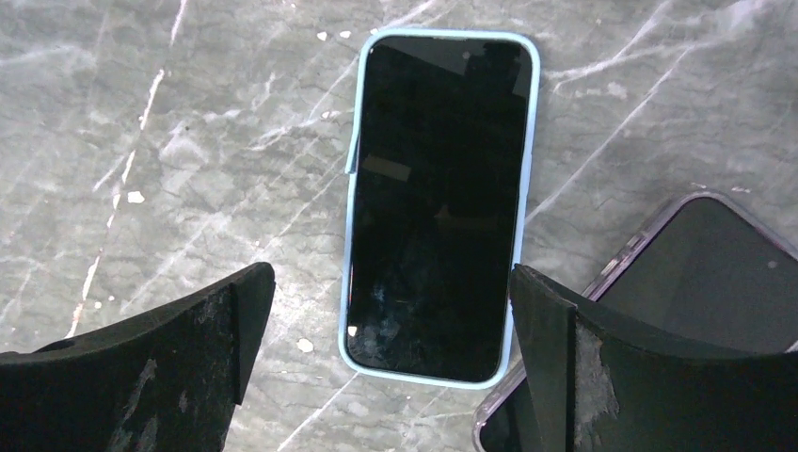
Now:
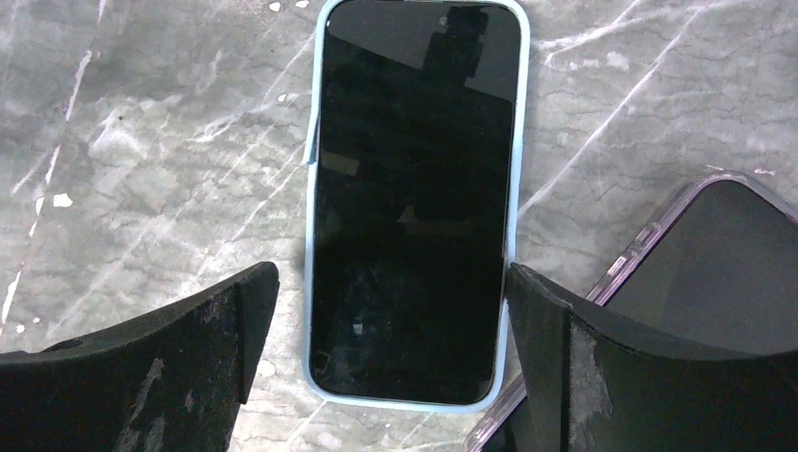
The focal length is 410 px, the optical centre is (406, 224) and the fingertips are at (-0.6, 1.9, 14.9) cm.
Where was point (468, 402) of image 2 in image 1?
[478, 380]
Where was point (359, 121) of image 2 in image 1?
[393, 138]
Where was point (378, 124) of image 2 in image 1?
[409, 141]
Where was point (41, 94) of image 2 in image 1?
[120, 106]
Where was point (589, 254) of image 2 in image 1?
[586, 256]
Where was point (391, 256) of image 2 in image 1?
[418, 251]
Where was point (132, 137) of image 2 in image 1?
[196, 145]
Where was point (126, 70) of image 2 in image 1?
[193, 87]
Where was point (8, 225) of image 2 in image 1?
[90, 217]
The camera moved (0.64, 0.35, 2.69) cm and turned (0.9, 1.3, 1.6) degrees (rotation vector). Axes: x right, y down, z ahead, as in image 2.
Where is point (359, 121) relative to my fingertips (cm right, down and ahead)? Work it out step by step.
In image 1: (393, 138)
Lens distortion: small
With the camera's turn undone = (393, 138) rotated by (-0.9, -1.3, -1.6) degrees = (381, 145)
Parallax in y = 145 - 121 = 24 px
Pixels from centre = 145 - 224 = -79 px
Depth = (focal length · move down - pixels from centre · move ahead) / parallax = (410 · 0.35 - (-79) · 2.69) / 24 = (143.5 - (-212.51)) / 24 = 356.01 / 24 = 14.8 cm
Right of the camera = (x - centre x) · depth / focal length = (359 - 406) · 14.8 / 410 = -1.7 cm
Down from the camera = (y - centre y) · depth / focal length = (121 - 224) · 14.8 / 410 = -3.7 cm
Offset = (right, down, depth) - fingertips = (-1.7, -3.7, 14.8) - (-0.6, 1.9, 14.9) = (-1.1, -5.6, -0.1) cm
Between the fingers? no
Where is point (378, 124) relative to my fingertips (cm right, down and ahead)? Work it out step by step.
In image 1: (409, 141)
Lens distortion: small
With the camera's turn undone = (409, 141) rotated by (-0.9, -1.3, -1.6) degrees = (397, 148)
Parallax in y = 148 - 124 = 24 px
Pixels from centre = 148 - 224 = -76 px
Depth = (focal length · move down - pixels from centre · move ahead) / parallax = (410 · 0.35 - (-76) · 2.69) / 24 = (143.5 - (-204.44)) / 24 = 347.94 / 24 = 14.5 cm
Right of the camera = (x - centre x) · depth / focal length = (378 - 406) · 14.5 / 410 = -1.0 cm
Down from the camera = (y - centre y) · depth / focal length = (124 - 224) · 14.5 / 410 = -3.5 cm
Offset = (right, down, depth) - fingertips = (-1.0, -3.5, 14.5) - (-0.6, 1.9, 14.9) = (-0.4, -5.4, -0.4) cm
Between the fingers? no
